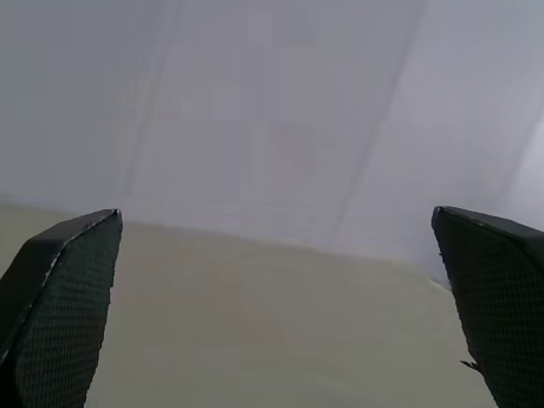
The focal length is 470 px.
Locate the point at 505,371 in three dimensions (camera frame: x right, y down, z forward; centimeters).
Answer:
(3.9, 2.8, 8.2)

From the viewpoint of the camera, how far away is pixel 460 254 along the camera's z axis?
96 mm

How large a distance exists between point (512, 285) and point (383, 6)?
0.75 metres

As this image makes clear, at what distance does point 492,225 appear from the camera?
3.34 inches

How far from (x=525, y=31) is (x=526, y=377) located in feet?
2.97

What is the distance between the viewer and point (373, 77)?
76.8 centimetres

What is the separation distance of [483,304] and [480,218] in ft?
0.05

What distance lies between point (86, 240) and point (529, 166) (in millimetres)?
1003

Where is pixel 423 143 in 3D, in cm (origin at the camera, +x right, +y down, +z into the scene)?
(26.8, -10.7, 83.9)

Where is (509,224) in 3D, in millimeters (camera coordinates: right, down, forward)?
(42, 4, 86)

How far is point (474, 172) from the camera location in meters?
0.89

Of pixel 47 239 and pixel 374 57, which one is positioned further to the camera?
pixel 374 57

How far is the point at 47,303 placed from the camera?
65 millimetres

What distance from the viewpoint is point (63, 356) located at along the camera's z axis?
2.78 inches

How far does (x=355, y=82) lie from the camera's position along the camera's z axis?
76.1 centimetres

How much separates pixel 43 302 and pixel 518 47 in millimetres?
940

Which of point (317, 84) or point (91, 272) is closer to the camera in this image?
point (91, 272)

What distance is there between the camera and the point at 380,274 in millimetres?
834

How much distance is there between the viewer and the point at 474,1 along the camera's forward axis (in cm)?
77.6

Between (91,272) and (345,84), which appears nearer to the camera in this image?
(91,272)

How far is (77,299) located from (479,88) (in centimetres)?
88.2
